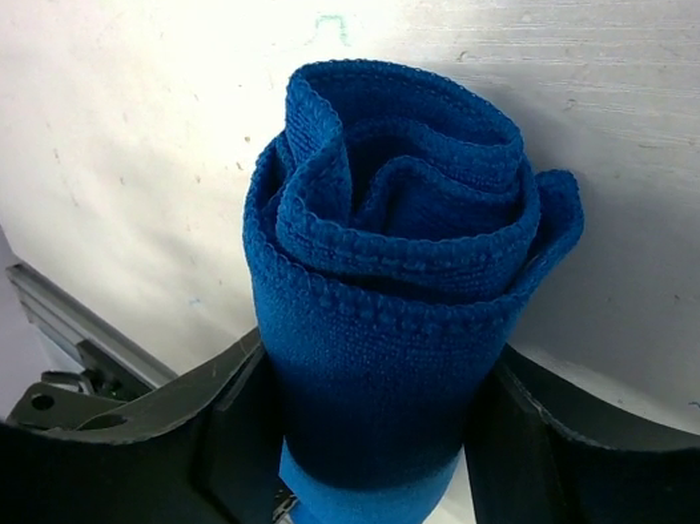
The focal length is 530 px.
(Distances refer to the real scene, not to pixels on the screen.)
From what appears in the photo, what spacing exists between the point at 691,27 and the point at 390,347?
82 mm

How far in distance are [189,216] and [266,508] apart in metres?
0.184

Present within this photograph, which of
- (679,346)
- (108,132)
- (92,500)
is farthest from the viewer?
(108,132)

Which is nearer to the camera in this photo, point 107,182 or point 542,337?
point 542,337

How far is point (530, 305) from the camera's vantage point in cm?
14.5

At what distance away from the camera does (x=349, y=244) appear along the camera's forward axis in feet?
0.270

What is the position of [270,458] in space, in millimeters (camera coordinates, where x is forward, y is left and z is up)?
(110, 17, -41)

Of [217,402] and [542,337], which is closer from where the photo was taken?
[217,402]

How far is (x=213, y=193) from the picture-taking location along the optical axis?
24.0 centimetres

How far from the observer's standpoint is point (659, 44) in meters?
0.098

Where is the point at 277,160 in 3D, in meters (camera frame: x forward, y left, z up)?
(0.109, 0.015, 0.021)

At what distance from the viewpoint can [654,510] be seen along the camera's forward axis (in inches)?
1.76

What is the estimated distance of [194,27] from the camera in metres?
0.199

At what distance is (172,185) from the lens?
0.868 ft

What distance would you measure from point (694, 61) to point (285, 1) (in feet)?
0.381

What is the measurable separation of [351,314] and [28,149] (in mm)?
408

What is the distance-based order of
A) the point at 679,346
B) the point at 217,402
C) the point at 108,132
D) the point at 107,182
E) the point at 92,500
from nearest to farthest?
the point at 92,500 < the point at 217,402 < the point at 679,346 < the point at 108,132 < the point at 107,182

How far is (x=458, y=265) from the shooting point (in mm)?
84

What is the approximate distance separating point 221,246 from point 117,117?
9.1 centimetres

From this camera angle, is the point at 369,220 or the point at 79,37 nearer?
the point at 369,220

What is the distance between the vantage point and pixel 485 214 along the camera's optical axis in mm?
100

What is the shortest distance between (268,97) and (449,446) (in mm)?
131

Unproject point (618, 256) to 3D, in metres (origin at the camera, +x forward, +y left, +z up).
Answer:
(0.121, -0.064, 0.001)
